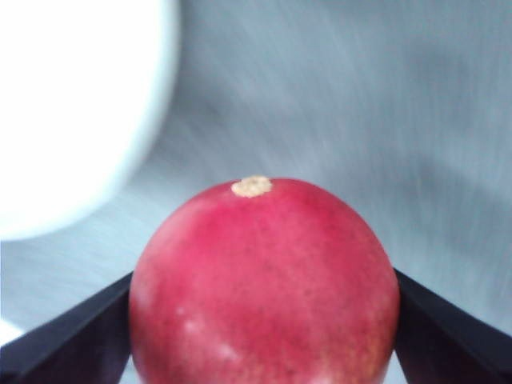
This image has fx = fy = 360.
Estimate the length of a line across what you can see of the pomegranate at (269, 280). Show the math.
Real size ≈ 6.7 cm
Edge pixels: (132, 280), (396, 280)
Apparent size = 396 - 132 = 264 px
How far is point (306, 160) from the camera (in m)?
0.17
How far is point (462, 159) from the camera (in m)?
0.17
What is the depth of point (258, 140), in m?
0.17
